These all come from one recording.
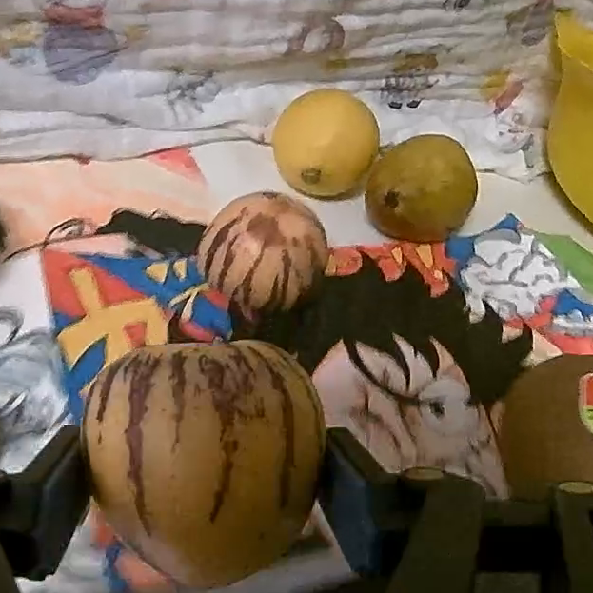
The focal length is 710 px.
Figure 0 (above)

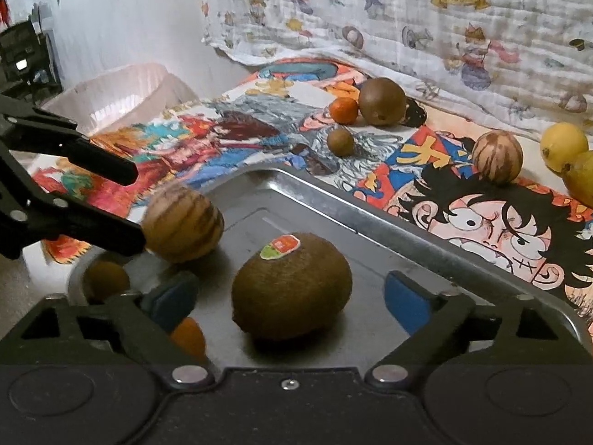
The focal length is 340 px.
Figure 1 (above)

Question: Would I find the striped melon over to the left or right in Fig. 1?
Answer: left

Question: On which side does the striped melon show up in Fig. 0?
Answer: left

